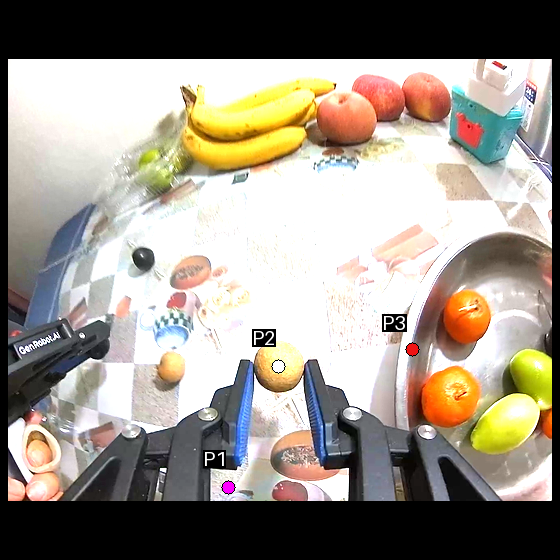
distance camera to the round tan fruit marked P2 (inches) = 4.3
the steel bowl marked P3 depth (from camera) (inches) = 5.1
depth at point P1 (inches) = 5.6
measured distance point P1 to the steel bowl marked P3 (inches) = 6.7
